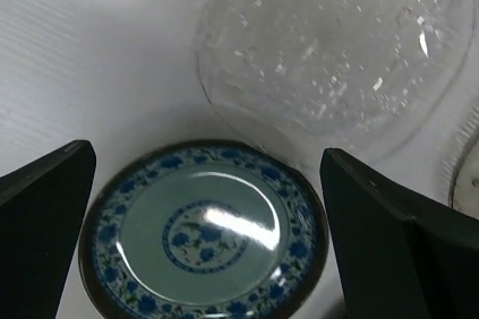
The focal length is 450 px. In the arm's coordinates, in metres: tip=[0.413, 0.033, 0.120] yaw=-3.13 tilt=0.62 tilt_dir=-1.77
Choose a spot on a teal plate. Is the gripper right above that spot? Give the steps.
Teal plate: pixel (204, 243)
Spot straight below the gripper: (185, 82)
Error right in the picture: about 0.009 m
Error up in the picture: about -0.105 m
Picture right, in the arm's axes = (cos(yaw), sin(yaw)) = (cos(-3.13), sin(-3.13)) = (-1.000, -0.012)
Picture up, in the arm's axes = (-sin(yaw), cos(yaw)) = (0.012, -1.000)
Move = error right * picture right + error up * picture up = 0.009 * (-1.000, -0.012) + (-0.105) * (0.012, -1.000) = (-0.010, 0.105) m
Goal = tip + move = (0.413, 0.033) + (-0.010, 0.105) = (0.403, 0.138) m
Distance to move = sqrt((-0.010)^2 + 0.105^2) = 0.105 m
Lined up (within 0.02 m)? 0.105 >= 0.02, so no
